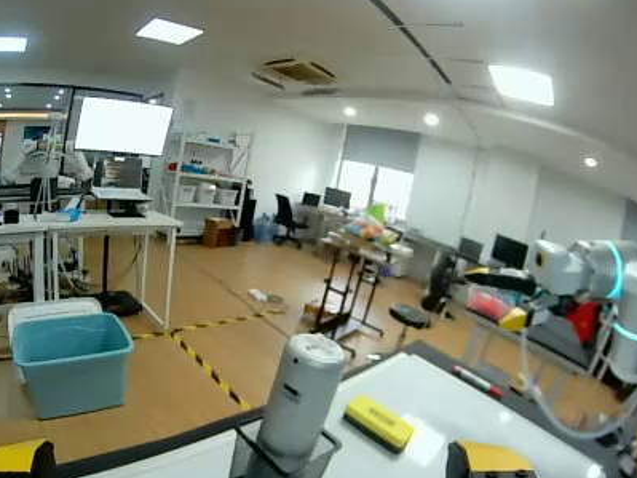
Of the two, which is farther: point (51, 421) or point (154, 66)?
point (154, 66)

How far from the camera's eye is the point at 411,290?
15.735 feet

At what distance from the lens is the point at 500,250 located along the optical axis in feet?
13.409

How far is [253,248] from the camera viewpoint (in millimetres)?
4839

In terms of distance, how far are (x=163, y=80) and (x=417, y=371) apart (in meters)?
5.271

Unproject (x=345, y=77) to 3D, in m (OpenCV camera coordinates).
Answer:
(0.418, -2.063, 3.972)

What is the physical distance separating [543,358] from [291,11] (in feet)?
9.758

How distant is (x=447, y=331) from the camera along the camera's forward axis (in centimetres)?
340.9

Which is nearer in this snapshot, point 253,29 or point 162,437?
point 162,437

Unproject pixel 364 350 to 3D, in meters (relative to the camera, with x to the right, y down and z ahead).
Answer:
(0.375, 0.843, 2.493)

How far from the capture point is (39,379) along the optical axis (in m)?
0.882

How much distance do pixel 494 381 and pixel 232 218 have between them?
4644 millimetres

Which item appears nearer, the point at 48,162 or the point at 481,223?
the point at 48,162

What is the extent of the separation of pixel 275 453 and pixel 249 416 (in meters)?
0.199

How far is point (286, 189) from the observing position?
18.816ft

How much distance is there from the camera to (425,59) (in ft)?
9.475

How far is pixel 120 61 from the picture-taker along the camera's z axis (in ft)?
12.117
